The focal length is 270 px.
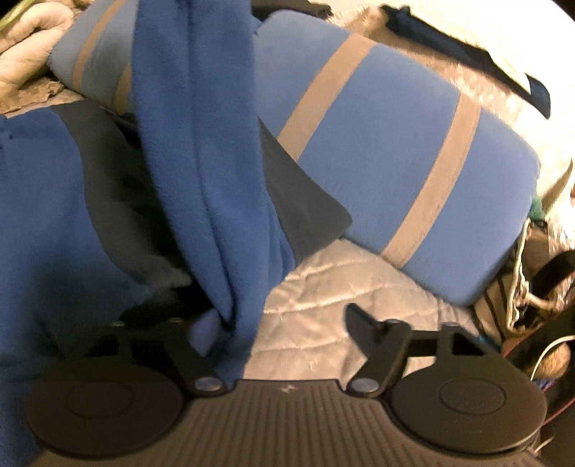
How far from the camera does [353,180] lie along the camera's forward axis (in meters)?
0.363

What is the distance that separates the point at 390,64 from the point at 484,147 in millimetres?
195

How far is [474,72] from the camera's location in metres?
0.347

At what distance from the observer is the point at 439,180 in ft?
1.090

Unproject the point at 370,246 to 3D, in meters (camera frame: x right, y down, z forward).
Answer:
(0.123, 0.002, 0.384)

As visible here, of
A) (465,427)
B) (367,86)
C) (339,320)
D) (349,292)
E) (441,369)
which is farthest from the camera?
(367,86)

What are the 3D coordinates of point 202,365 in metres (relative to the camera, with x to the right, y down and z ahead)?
(-0.023, 0.032, 0.064)

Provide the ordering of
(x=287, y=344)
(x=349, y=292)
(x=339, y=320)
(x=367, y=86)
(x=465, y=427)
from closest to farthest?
(x=465, y=427) → (x=287, y=344) → (x=339, y=320) → (x=349, y=292) → (x=367, y=86)

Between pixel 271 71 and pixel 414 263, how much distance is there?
37.3 centimetres

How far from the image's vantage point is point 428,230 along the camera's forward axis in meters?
0.350

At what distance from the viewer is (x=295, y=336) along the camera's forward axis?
0.225 meters

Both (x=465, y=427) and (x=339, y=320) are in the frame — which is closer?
(x=465, y=427)

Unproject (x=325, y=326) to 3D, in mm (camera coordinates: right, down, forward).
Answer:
(37, 77, 246)

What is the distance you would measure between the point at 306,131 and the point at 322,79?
0.089 metres

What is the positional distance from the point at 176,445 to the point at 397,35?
0.609m

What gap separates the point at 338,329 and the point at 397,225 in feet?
0.637

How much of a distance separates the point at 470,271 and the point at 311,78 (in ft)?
1.267

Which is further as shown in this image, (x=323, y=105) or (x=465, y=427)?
(x=323, y=105)

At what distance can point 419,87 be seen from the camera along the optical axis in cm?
32.0

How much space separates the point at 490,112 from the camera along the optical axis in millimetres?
313

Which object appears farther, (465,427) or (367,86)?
(367,86)

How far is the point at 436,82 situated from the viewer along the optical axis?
1.045 ft

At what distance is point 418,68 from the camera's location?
1.060 feet
